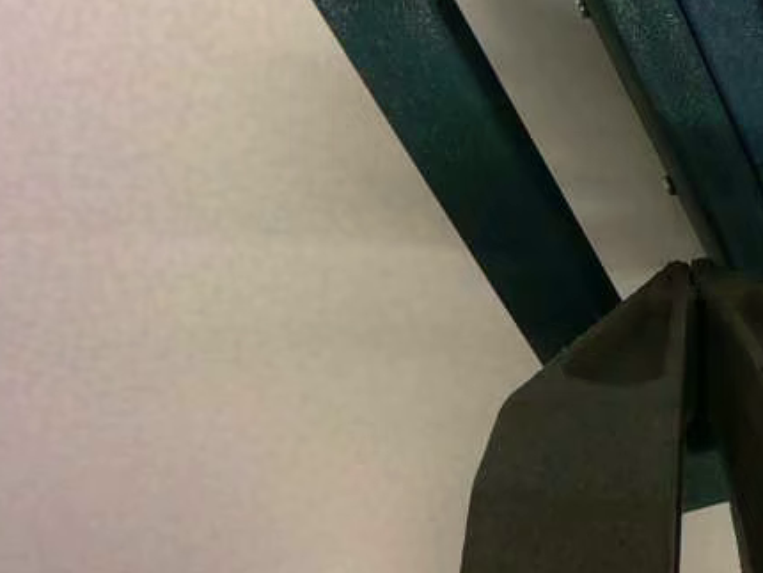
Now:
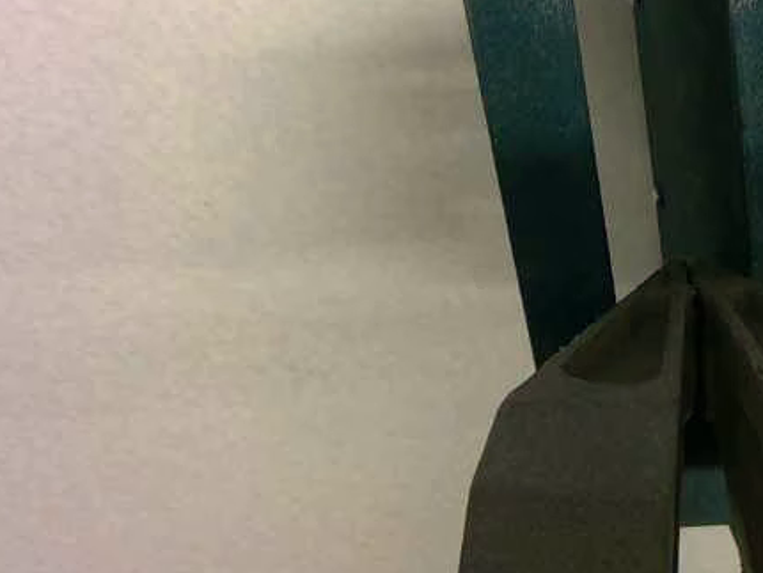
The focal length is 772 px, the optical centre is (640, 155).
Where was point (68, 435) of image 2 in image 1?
[305, 292]
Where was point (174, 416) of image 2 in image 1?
[402, 288]
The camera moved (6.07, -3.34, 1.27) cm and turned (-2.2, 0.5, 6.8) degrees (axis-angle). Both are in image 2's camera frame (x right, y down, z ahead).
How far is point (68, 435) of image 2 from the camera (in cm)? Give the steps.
Same point in image 1: (305, 292)
Lens distortion: too large to triangulate
Estimated depth ≈ 20.1 cm
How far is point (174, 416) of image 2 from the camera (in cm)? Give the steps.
Same point in image 1: (402, 288)
Lens distortion: small
With the camera's turn undone = (402, 288) rotated by (2.2, -0.5, -6.8) degrees = (412, 286)
Shift in x = 412 - 174 = 238 px
Pixels from centre = 412 - 640 = -228 px
Depth = (focal length * move right - pixels from centre * move ahead) / shift = (772 * 6.07 - (-228) * 1.27) / 238 = (4686.04 - (-289.56)) / 238 = 4975.6 / 238 = 20.9 cm
